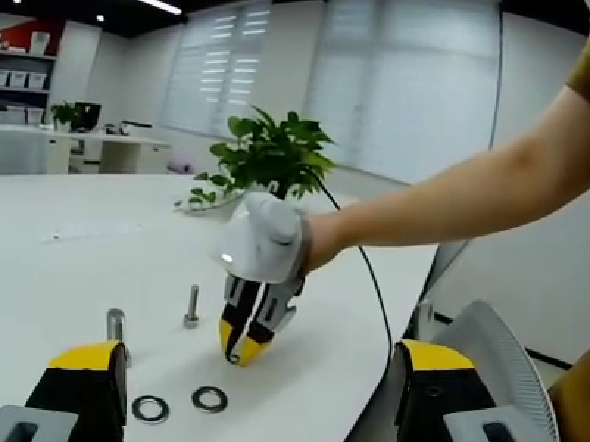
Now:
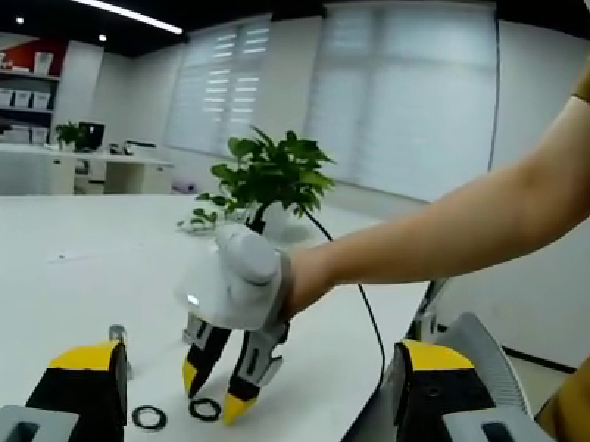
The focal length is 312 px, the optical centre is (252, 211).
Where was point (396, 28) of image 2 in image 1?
[399, 15]
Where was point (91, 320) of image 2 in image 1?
[89, 303]
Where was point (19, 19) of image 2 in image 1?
[17, 0]
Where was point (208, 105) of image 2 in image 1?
[205, 86]
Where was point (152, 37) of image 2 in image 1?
[150, 18]
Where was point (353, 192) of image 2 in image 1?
[352, 176]
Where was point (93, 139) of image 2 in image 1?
[89, 119]
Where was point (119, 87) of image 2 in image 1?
[116, 68]
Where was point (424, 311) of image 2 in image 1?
[423, 297]
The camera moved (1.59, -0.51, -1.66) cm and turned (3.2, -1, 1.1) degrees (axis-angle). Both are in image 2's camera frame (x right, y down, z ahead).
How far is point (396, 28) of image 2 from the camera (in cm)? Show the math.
Same point in image 1: (399, 15)
Lens distortion: too large to triangulate
Estimated depth: about 221.3 cm
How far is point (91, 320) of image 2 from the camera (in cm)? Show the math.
Same point in image 1: (89, 303)
Lens distortion: too large to triangulate
Estimated depth: about 38.5 cm
